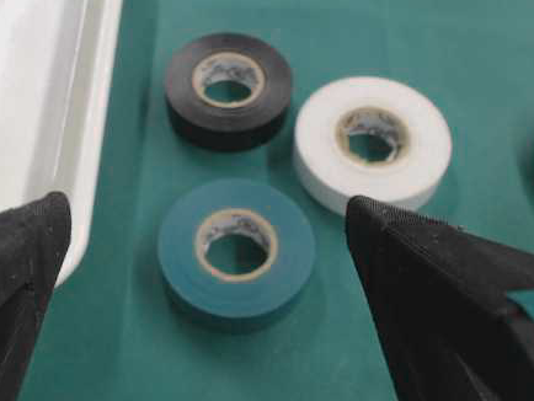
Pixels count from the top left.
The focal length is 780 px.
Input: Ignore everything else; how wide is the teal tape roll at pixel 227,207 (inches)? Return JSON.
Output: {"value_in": 2.7}
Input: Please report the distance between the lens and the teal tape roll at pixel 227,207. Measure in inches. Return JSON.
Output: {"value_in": 14.3}
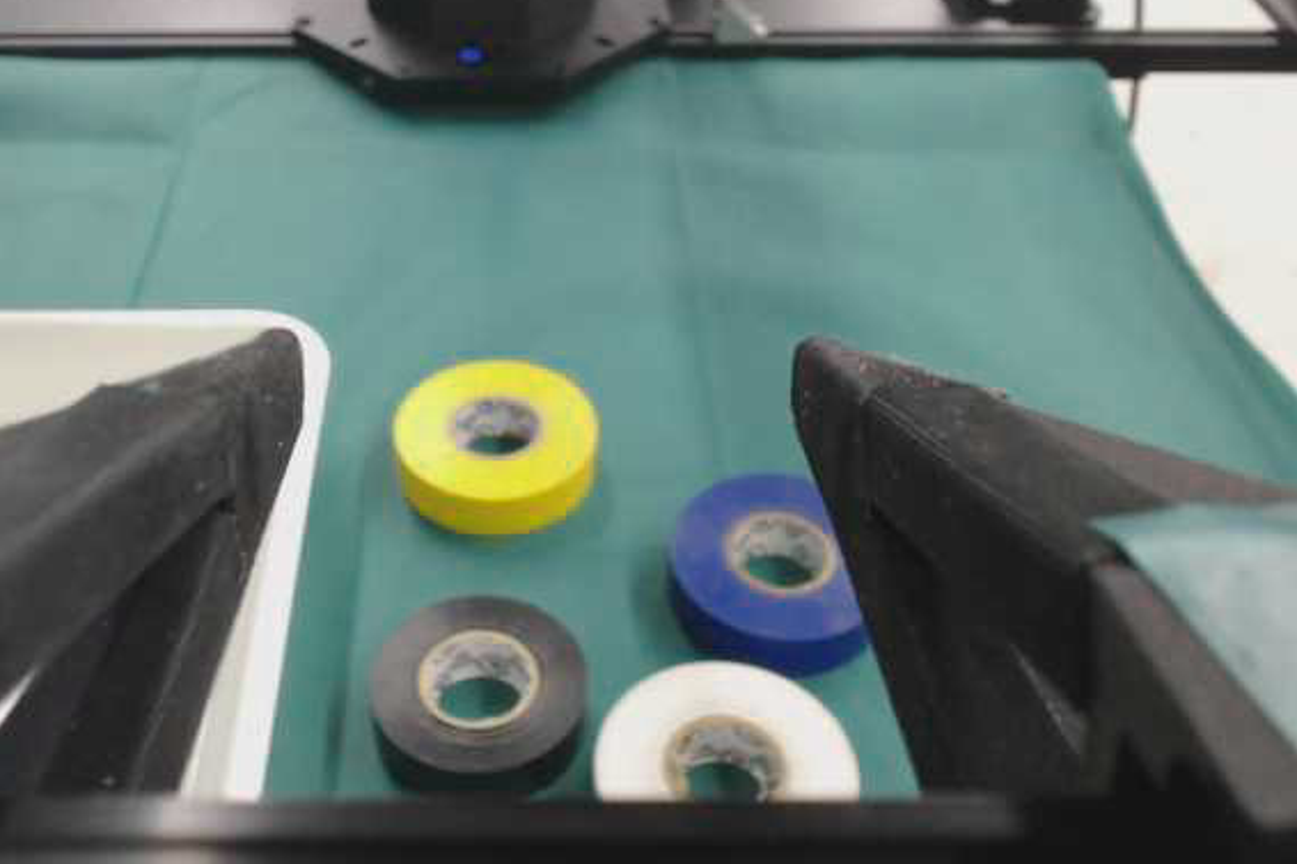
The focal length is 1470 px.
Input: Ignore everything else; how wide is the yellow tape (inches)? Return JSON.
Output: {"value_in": 2.9}
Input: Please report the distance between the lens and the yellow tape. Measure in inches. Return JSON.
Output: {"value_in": 22.2}
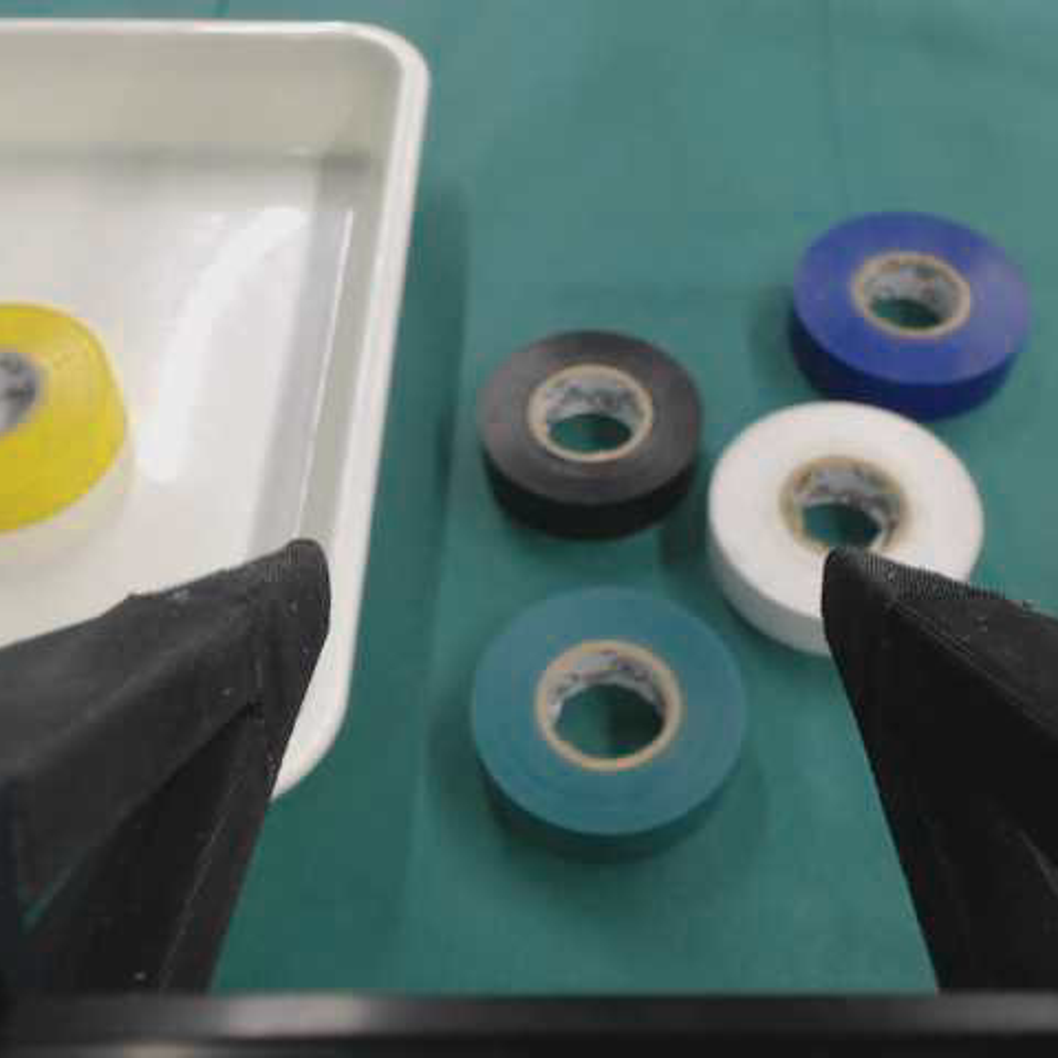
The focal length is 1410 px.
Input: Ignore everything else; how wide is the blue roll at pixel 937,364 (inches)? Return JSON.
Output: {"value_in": 2.8}
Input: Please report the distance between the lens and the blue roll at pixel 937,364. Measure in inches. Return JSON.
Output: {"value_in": 17.1}
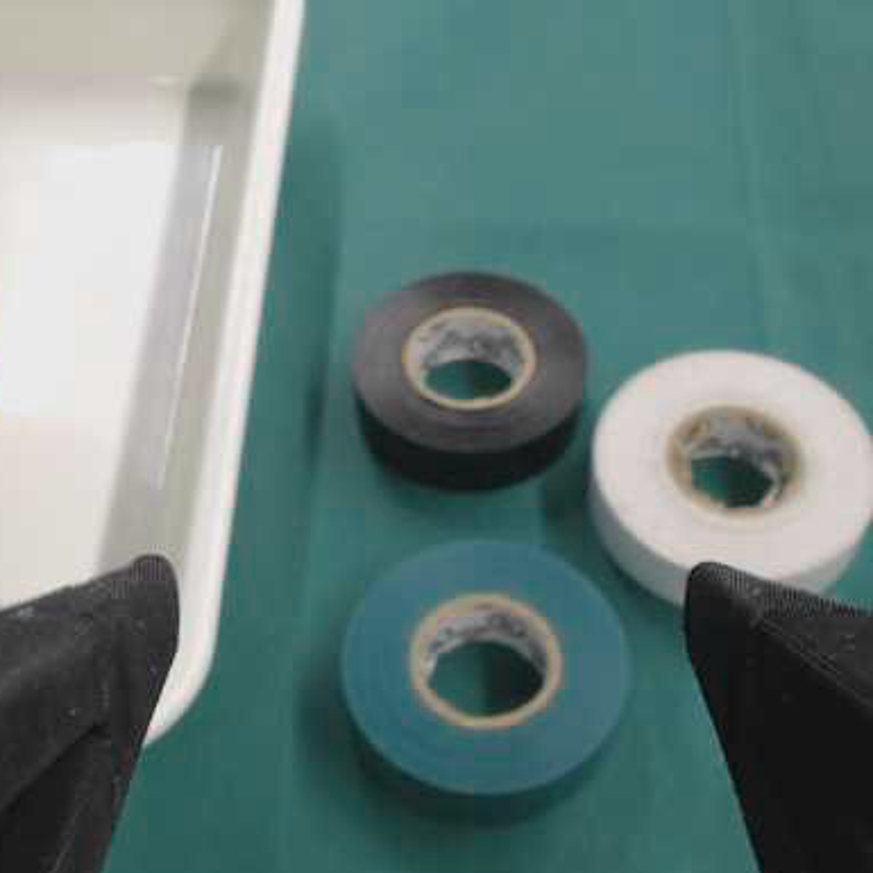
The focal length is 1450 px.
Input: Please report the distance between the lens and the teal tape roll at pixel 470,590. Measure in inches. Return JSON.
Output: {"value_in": 14.4}
